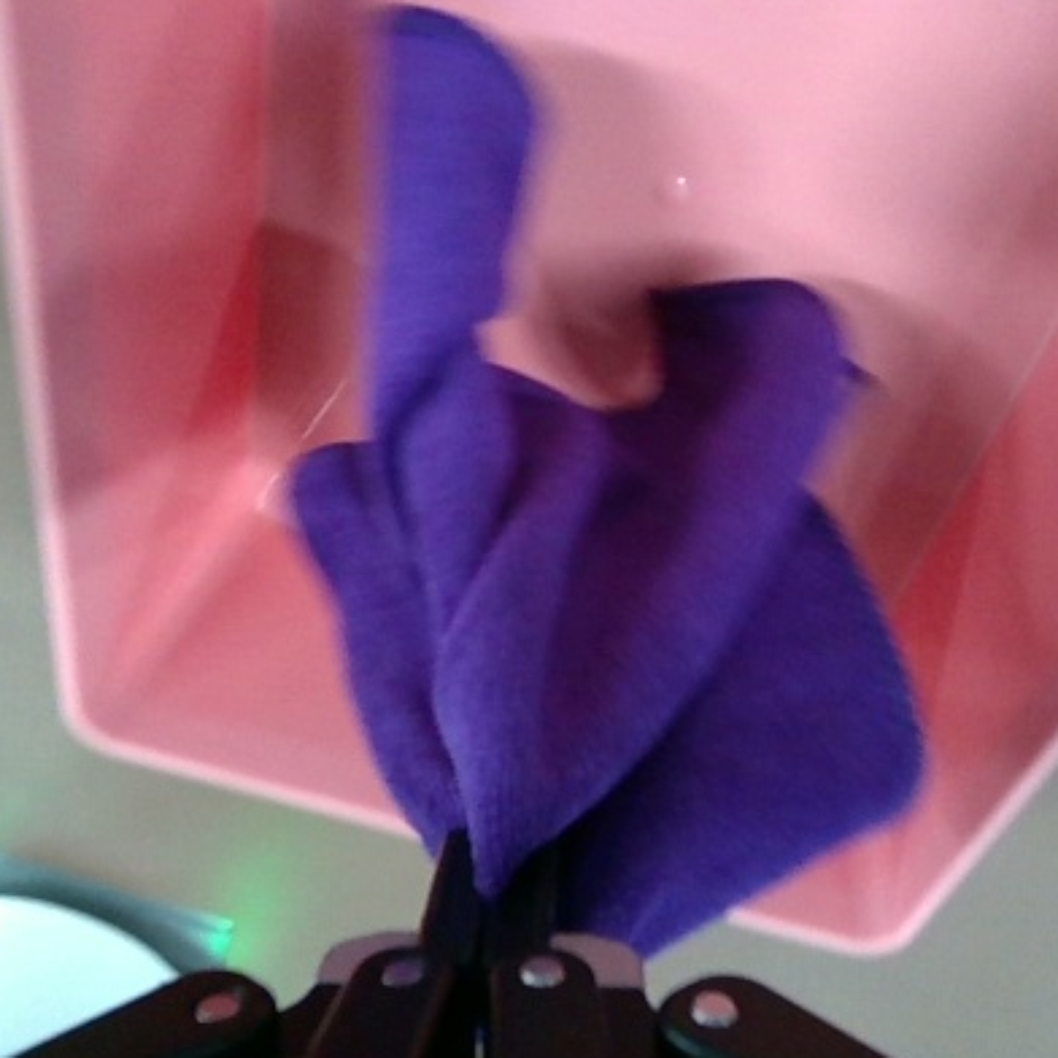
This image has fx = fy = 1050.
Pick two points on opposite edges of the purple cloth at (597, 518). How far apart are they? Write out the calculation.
Physical span ≈ 17.5 cm
Edges: (439, 15), (722, 911)
Apparent span = √((722 − 439)² + (911 − 15)²) = 940 px
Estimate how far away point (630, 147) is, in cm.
26.9
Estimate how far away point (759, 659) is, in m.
0.18
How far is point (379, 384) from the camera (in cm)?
18.7
